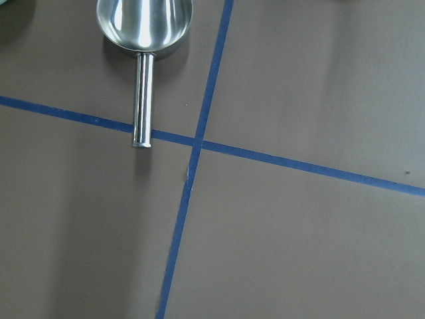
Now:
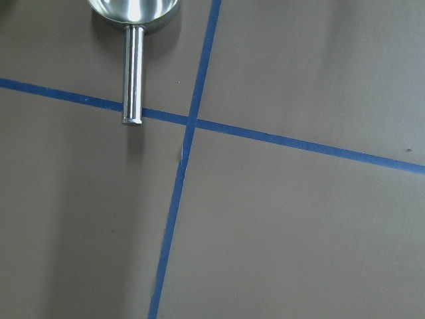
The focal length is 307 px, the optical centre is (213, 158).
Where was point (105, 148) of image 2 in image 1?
[114, 168]
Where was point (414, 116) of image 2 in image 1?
[412, 140]
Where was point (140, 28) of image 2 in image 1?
[150, 56]
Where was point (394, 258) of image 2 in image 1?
[392, 277]
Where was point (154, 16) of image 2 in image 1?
[164, 43]
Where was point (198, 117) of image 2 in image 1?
[204, 138]
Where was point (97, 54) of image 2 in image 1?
[107, 77]
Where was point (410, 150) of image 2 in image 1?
[409, 173]
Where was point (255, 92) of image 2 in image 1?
[259, 115]
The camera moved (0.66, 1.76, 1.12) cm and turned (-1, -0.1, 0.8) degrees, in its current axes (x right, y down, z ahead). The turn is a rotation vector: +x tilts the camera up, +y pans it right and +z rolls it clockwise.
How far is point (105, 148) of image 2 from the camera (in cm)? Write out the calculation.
Same point in image 1: (114, 168)
Lens distortion: small
Corrected for the turn = (114, 168) rotated by (1, 0.1, -0.8) degrees = (115, 164)
Shift in y = 164 - 148 = 16 px
Pixels from centre = 164 - 158 = 6 px
Depth = (focal length * move down - pixels from centre * move ahead) / shift = (307 * 1.76 - 6 * 1.12) / 16 = (540.32 - 6.72) / 16 = 533.6 / 16 = 33.4 cm
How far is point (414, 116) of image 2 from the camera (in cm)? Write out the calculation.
Same point in image 1: (412, 140)
Lens distortion: small
Corrected for the turn = (412, 140) rotated by (1, 0.1, -0.8) degrees = (413, 132)
Shift in y = 132 - 116 = 16 px
Pixels from centre = 132 - 158 = -26 px
Depth = (focal length * move down - pixels from centre * move ahead) / shift = (307 * 1.76 - (-26) * 1.12) / 16 = (540.32 - (-29.12)) / 16 = 569.44 / 16 = 35.6 cm
